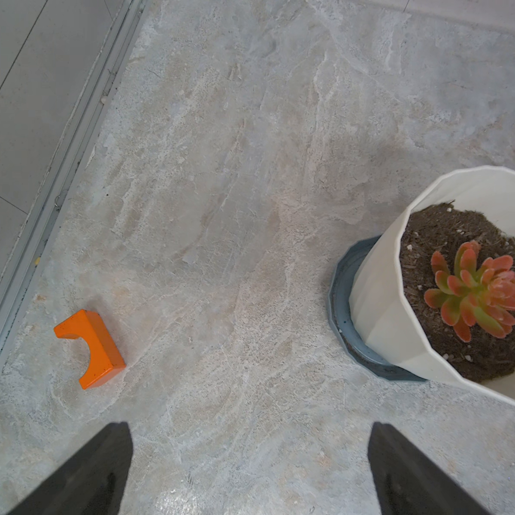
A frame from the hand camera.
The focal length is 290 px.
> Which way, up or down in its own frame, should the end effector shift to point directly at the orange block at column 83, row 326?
Down.
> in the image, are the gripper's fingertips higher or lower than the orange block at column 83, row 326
Lower.
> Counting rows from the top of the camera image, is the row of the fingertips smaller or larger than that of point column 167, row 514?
Smaller.
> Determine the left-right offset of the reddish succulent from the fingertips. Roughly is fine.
Right: 151 mm.
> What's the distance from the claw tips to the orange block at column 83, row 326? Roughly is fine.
Around 223 mm.
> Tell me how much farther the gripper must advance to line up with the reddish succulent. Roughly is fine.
Around 103 mm.
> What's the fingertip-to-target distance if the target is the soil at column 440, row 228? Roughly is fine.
Around 214 mm.
